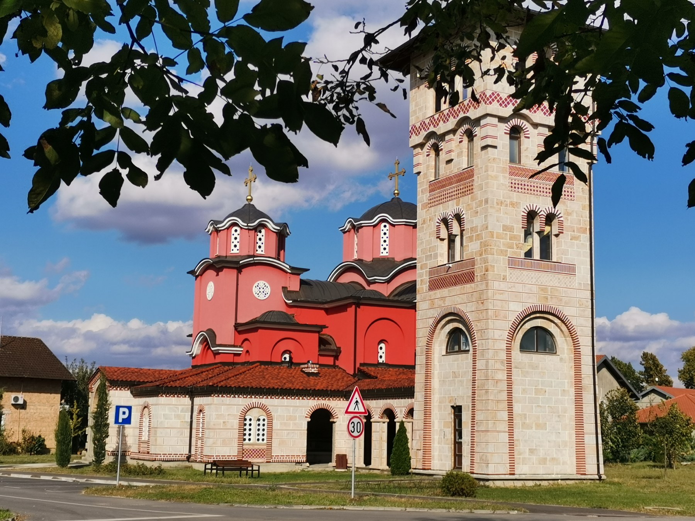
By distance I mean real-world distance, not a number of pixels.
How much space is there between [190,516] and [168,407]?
58.0 ft

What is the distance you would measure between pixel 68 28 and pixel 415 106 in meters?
25.1

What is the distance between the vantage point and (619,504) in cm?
1827

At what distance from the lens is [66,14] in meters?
3.58

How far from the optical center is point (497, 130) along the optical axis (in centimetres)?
2459

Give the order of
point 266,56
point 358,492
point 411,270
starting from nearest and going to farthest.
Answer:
point 266,56 < point 358,492 < point 411,270

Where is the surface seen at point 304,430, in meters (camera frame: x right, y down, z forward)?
(-1.69, 6.62, 31.92)

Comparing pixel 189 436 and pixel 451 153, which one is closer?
pixel 451 153

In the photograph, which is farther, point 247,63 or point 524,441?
point 524,441

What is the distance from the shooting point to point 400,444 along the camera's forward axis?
26859mm

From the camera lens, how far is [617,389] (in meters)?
41.6

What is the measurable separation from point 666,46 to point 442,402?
2259 cm

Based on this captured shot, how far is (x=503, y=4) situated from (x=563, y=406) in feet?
61.3

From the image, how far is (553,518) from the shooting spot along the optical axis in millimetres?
15484

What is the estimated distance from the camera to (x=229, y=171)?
12.3 ft

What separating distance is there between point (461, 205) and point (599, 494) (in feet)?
30.6

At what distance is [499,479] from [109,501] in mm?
10851

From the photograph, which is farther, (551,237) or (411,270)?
(411,270)

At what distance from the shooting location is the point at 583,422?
24484 mm

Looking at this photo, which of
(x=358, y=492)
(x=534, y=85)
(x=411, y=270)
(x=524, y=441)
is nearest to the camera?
(x=534, y=85)

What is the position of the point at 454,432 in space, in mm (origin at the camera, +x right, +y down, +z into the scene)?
(3248, 5246, 25000)

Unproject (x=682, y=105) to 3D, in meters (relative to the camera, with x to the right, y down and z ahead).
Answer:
(1.81, -0.84, 4.43)

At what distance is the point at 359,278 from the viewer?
136 ft
